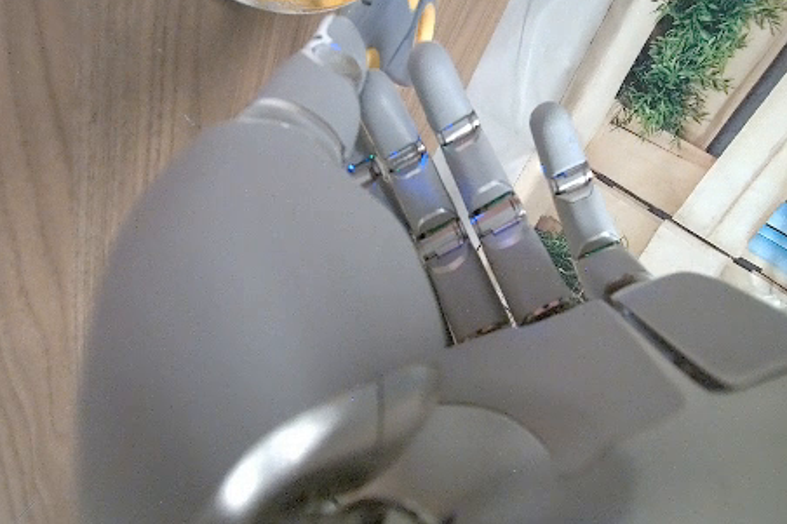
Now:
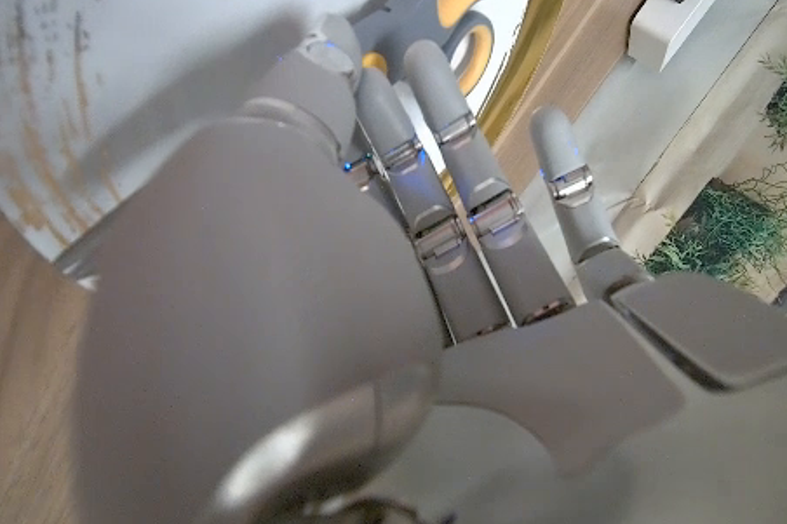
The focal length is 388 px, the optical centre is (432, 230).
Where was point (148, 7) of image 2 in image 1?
out of view
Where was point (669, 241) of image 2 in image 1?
out of view
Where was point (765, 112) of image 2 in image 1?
out of view
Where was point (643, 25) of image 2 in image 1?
out of view
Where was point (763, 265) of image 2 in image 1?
out of view
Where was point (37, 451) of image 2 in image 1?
[98, 126]
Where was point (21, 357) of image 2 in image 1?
out of view
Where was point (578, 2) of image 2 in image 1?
out of view
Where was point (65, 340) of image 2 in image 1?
out of view
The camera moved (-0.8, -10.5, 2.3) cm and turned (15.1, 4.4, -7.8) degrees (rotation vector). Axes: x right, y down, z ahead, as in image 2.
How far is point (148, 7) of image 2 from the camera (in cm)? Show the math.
In image 1: out of view, so can't triangulate
Depth ≈ 9.6 cm
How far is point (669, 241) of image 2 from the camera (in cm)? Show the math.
In image 1: out of view, so can't triangulate
Depth ≈ 42.8 cm
